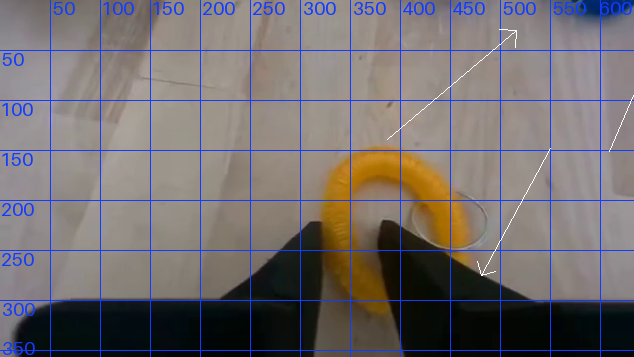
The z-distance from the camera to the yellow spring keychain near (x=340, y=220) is 8.2 centimetres.
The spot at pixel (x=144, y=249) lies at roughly 8.4 centimetres from the camera.
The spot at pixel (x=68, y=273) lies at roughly 8.2 centimetres from the camera.
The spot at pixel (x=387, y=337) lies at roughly 8.1 centimetres from the camera.
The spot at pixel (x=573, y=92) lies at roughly 9.7 centimetres from the camera.
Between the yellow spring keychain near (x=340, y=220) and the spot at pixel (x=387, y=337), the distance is 3.2 centimetres.
